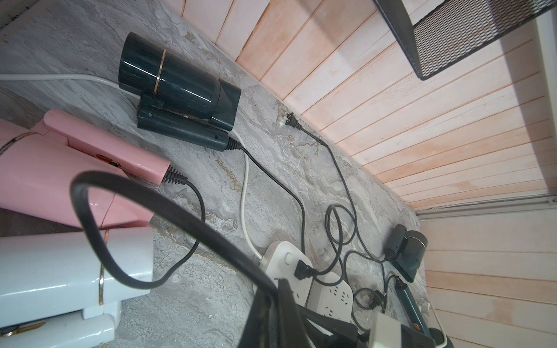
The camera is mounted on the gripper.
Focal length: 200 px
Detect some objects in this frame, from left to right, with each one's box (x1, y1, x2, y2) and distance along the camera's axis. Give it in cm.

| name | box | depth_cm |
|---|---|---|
| white power strip | [260, 241, 312, 306] | 32.5 |
| black power plug | [285, 113, 301, 129] | 43.9 |
| black power plug | [294, 260, 317, 280] | 32.5 |
| white power strip | [307, 272, 353, 322] | 37.2 |
| black power plug | [369, 290, 386, 309] | 47.8 |

